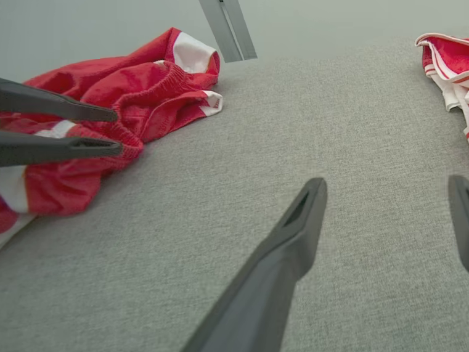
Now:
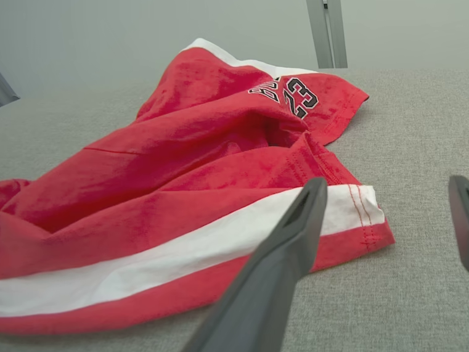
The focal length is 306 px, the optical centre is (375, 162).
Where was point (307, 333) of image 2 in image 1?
hidden
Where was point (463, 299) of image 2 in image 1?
[357, 272]
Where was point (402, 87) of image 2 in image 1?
[300, 72]
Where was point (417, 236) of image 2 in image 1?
hidden
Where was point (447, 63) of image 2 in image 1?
[360, 43]
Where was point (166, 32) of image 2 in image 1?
[42, 49]
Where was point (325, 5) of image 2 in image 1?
out of view
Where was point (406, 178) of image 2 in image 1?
[300, 164]
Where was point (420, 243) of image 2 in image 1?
hidden
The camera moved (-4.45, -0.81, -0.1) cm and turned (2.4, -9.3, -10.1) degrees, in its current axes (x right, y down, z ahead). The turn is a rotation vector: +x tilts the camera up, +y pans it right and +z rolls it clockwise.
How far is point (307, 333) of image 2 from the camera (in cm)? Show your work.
Same point in image 1: hidden, so can't triangulate
Depth ~ 16.7 cm
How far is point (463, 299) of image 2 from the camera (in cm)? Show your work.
Same point in image 1: (357, 272)
Lens distortion: small
With the camera's turn undone = (357, 272) rotated by (-2.4, 9.3, 10.1) degrees = (386, 286)
Shift in x = 386 - 463 = -77 px
Pixels from centre = 386 - 375 = 11 px
Depth = (focal length * move right - pixels from centre * move ahead) / shift = (306 * (-4.45) - 11 * (-0.1)) / (-77) = (-1361.7 - (-1.1)) / (-77) = -1360.6 / (-77) = 17.7 cm
